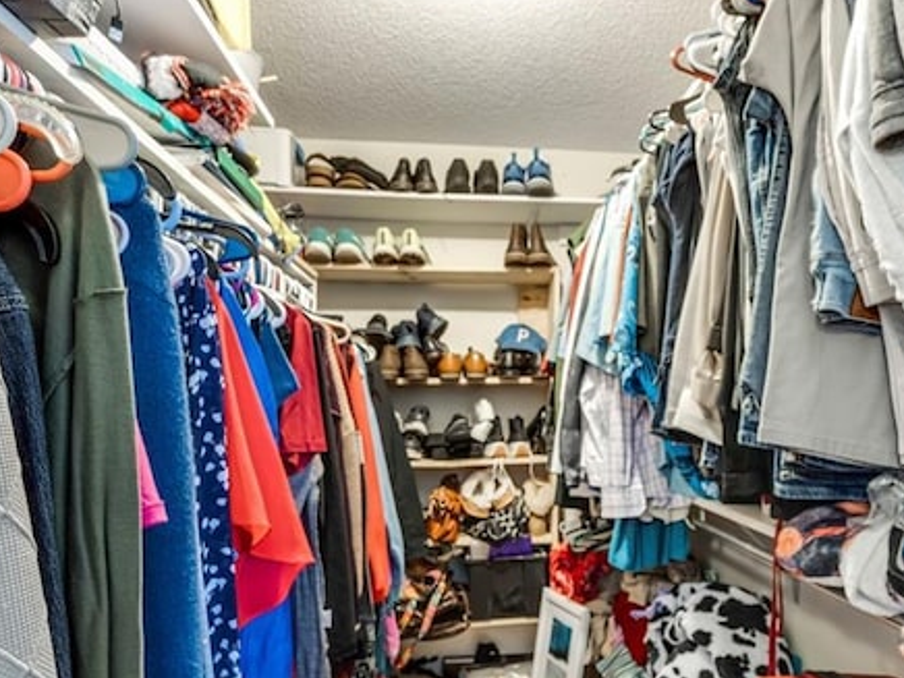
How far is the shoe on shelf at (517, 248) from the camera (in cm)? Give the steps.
Endpoints: (517, 223), (515, 268)
True size ≈ 18.7 cm
Apparent size = sqrt((517 - 515)^2 + (268 - 223)^2) = 45 px
Focal length ≈ 600 px
Depth = focal length * true size / apparent size = 600 * 18.7 / 45 = 249.3 cm
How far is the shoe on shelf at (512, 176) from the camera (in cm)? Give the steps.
Endpoints: (514, 152), (512, 195)
True size ≈ 17.4 cm
Apparent size = sqrt((514 - 512)^2 + (195 - 152)^2) = 43 px
Depth = focal length * true size / apparent size = 600 * 17.4 / 43 = 242.8 cm
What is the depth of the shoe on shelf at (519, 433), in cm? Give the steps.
Endpoints: (515, 415), (520, 457)
True size ≈ 18.4 cm
Apparent size = sqrt((520 - 515)^2 + (457 - 415)^2) = 42 px
Depth = focal length * true size / apparent size = 600 * 18.4 / 42 = 262.9 cm
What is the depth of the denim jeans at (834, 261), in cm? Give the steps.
Endpoints: (814, 193), (877, 328)
True size ≈ 17.3 cm
Apparent size = sqrt((877 - 814)^2 + (328 - 193)^2) = 149 px
Depth = focal length * true size / apparent size = 600 * 17.3 / 149 = 69.7 cm
